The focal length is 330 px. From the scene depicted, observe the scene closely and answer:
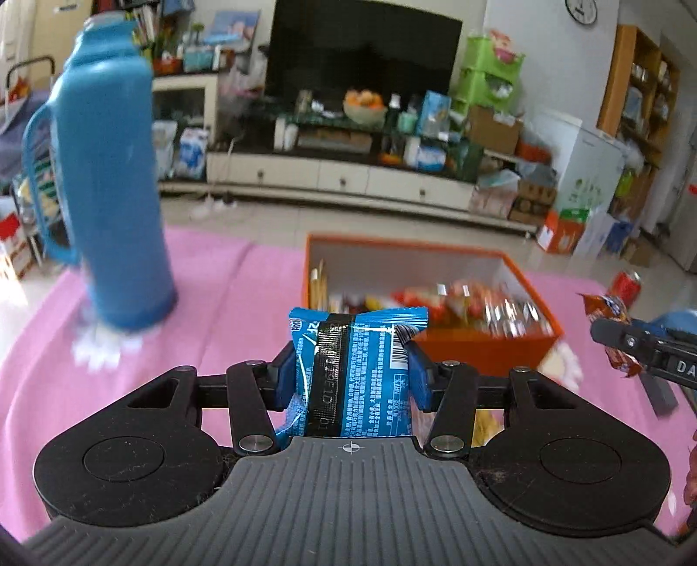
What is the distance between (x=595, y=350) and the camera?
0.438m

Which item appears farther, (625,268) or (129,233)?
(625,268)

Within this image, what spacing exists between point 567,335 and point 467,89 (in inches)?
67.09

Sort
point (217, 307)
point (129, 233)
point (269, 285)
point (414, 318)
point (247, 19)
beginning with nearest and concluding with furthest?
point (414, 318) → point (129, 233) → point (217, 307) → point (269, 285) → point (247, 19)

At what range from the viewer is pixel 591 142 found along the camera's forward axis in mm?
1433

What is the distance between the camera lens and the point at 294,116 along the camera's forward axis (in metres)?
1.401

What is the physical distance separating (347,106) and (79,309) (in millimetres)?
1427

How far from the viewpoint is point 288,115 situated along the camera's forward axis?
55.30 inches

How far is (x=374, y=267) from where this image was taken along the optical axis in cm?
42.1

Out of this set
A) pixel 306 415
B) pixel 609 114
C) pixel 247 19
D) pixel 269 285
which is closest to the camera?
pixel 306 415

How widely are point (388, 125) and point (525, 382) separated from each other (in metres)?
1.617

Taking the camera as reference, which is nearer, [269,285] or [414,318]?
[414,318]

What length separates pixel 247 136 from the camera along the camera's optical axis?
4.881ft

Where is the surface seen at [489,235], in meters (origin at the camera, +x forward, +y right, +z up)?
(1.712, 0.748, 0.221)

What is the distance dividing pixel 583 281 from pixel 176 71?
1870 millimetres

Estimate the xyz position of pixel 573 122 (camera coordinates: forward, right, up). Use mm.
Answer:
(1428, 1263, 881)

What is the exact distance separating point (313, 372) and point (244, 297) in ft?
1.092

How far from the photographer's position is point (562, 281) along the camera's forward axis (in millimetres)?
611

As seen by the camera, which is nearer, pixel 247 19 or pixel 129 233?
pixel 129 233

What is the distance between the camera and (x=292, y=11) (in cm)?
125.4

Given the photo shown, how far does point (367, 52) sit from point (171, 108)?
3.492 feet

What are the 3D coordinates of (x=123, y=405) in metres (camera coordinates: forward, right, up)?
(0.064, -0.060, -0.034)

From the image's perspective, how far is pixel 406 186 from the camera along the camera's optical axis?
1.557 meters
